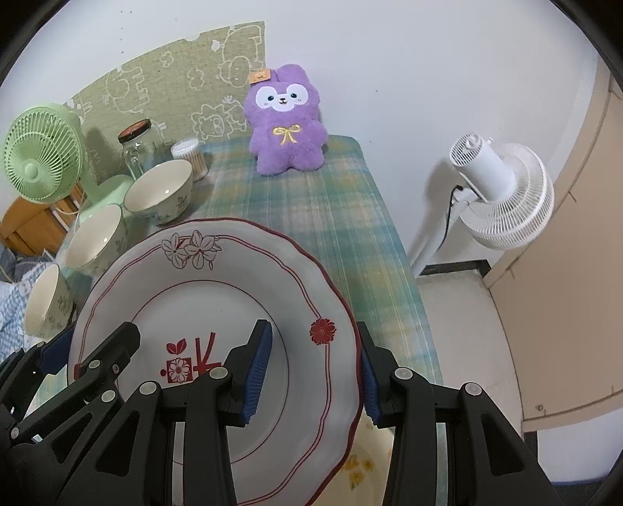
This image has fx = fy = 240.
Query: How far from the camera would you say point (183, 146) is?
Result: 0.346 meters.
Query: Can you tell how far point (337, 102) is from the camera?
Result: 0.420 meters.
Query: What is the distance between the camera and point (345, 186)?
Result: 0.370 meters.
